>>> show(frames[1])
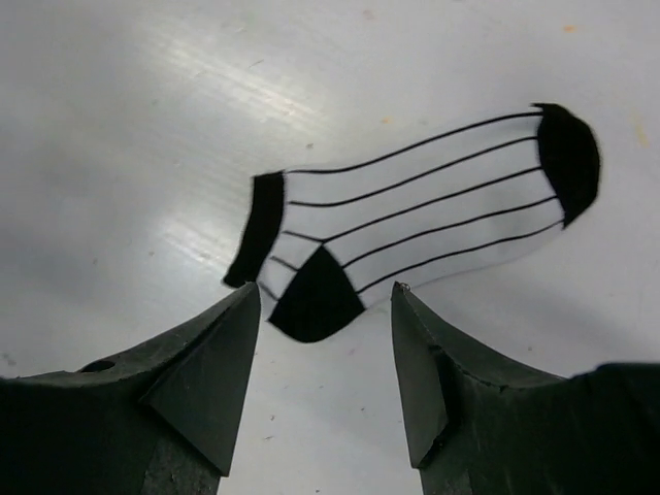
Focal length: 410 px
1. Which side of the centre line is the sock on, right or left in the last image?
Right
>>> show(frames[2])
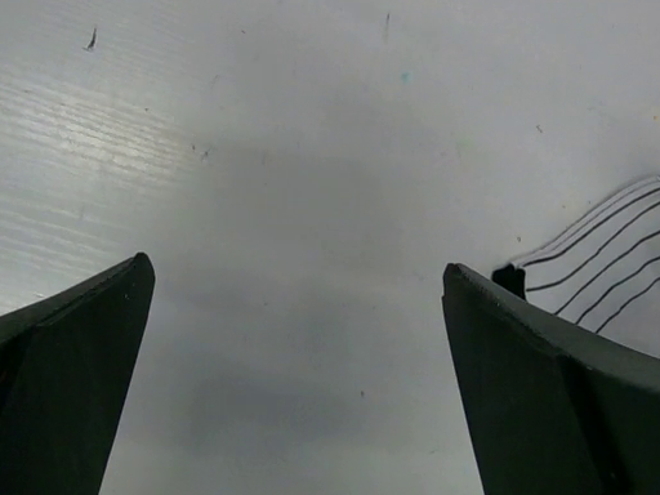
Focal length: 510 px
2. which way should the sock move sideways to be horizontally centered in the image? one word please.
Left
